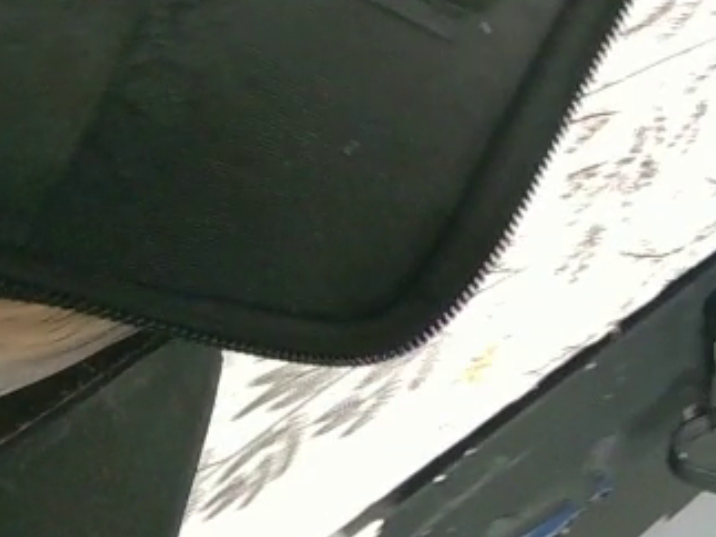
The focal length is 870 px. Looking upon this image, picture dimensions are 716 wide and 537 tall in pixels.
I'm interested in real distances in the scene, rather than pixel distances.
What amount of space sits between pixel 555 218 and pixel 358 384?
0.190 feet

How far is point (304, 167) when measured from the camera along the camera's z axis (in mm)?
135

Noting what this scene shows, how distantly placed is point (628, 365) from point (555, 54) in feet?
0.426

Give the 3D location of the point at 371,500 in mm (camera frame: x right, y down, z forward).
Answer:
(4, 56, 214)

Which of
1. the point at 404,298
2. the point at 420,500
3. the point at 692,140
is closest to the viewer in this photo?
the point at 404,298

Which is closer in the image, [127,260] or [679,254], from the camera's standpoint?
[127,260]

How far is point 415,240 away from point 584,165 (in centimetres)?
5.8

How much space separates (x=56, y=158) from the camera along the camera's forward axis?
0.378 feet

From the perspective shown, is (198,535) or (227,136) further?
(198,535)

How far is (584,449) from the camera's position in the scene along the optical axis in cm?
26.7

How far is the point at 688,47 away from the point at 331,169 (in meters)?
0.101

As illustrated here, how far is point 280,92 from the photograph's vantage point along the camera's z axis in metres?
0.126

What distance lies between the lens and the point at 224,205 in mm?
131

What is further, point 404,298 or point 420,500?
point 420,500

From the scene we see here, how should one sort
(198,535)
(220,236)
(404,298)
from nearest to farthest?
(220,236) < (404,298) < (198,535)

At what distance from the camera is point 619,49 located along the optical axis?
0.177m

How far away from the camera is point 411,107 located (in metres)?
0.141

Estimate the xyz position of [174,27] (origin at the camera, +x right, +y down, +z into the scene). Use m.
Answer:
(-0.023, -0.031, 0.113)

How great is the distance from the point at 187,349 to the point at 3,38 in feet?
0.185

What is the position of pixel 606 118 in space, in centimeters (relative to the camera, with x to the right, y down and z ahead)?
(5.5, -3.3, 18.6)

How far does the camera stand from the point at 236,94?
4.84 inches

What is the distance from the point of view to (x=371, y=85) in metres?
0.134

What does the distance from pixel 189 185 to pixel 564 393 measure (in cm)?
14.9
